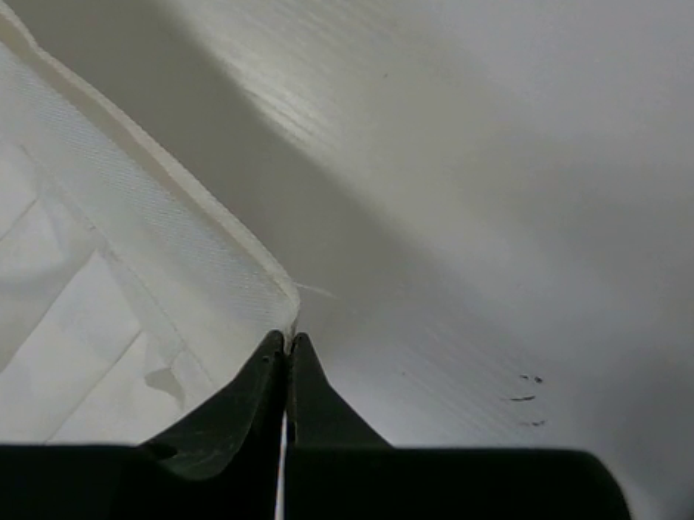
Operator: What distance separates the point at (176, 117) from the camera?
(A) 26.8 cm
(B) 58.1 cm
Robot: (A)
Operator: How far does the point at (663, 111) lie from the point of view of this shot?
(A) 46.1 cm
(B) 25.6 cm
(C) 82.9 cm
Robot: (B)
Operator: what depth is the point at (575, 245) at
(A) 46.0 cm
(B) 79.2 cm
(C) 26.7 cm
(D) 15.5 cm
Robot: (C)
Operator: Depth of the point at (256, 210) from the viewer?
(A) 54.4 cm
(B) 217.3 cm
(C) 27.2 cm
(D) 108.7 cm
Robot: (C)
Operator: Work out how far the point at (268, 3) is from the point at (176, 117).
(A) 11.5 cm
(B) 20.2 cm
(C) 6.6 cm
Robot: (C)
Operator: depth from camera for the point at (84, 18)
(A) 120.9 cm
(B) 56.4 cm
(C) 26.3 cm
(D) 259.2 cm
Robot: (C)
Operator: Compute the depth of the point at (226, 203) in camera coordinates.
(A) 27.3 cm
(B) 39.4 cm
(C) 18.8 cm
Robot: (A)
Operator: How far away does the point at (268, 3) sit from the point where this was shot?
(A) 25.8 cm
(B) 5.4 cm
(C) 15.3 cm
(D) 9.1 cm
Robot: (A)
